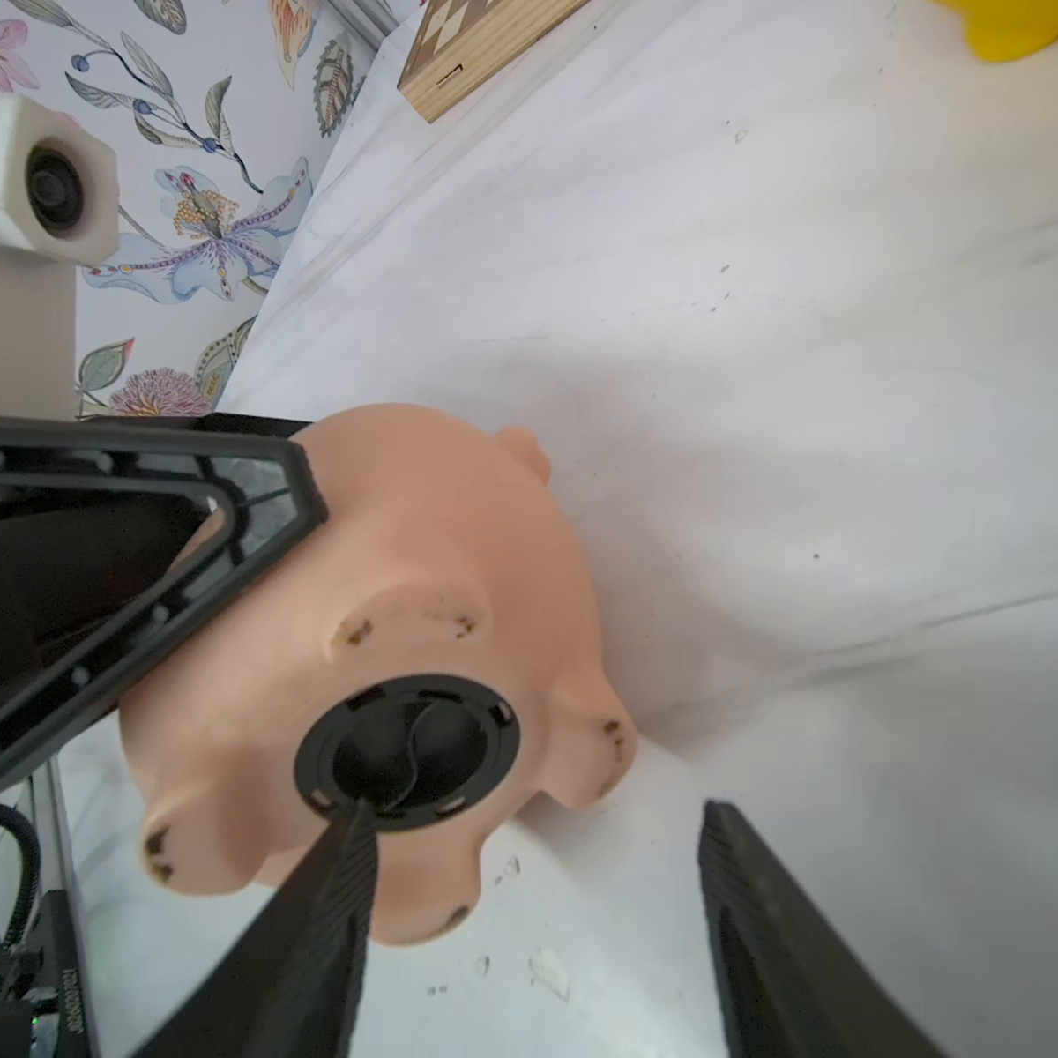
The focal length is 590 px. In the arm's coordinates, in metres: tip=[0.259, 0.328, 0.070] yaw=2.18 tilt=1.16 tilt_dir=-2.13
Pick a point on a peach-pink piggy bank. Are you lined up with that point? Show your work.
Peach-pink piggy bank: at (396, 677)
Spot straight below the gripper: (706, 859)
Offset right in the image ≈ -0.016 m
Offset up in the image ≈ 0.024 m
Image right, in the arm's axes = (cos(yaw), sin(yaw)) = (cos(2.18), sin(2.18)) = (-0.572, 0.820)
Image up, in the arm's axes = (-sin(yaw), cos(yaw)) = (-0.820, -0.572)
Move = offset right × image right + offset up × image up = -0.016 × (-0.572, 0.820) + 0.024 × (-0.820, -0.572) = (-0.011, -0.027) m
New position = tip + move = (0.259, 0.328) + (-0.011, -0.027) = (0.248, 0.301) m
Length of the move = √((-0.011)² + (-0.027)²) = 0.029 m
Lined up (within 0.02 m)? 0.029 ≥ 0.02, so no
